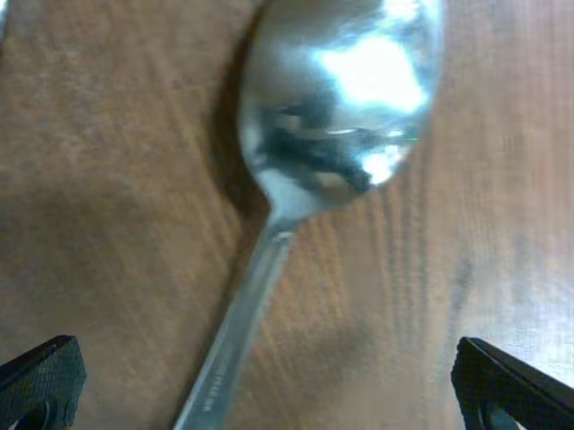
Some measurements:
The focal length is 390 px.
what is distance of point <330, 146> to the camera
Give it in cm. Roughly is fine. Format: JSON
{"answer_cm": 9}
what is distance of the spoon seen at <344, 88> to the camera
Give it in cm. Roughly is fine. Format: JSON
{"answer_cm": 9}
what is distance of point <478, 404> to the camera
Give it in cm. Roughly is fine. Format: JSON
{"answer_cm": 9}
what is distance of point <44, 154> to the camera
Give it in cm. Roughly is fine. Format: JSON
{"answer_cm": 10}
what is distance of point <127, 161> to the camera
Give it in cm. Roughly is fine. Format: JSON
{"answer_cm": 10}
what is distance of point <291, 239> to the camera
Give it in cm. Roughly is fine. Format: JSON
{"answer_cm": 11}
